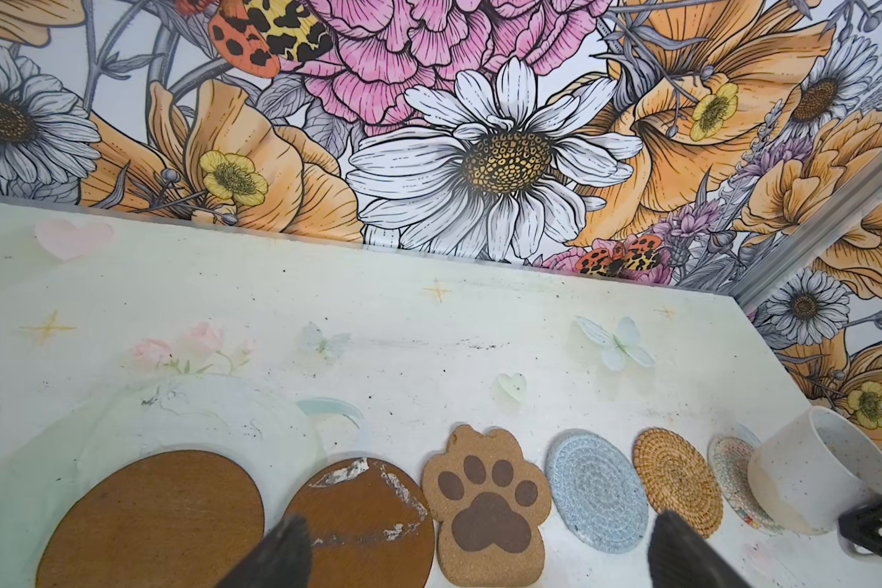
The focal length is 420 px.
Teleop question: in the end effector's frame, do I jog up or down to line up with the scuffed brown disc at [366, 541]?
down
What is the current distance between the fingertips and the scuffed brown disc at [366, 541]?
about 0.241 metres
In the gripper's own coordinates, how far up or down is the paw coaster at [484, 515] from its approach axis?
down 0.212 metres
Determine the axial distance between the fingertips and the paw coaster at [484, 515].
about 0.170 metres
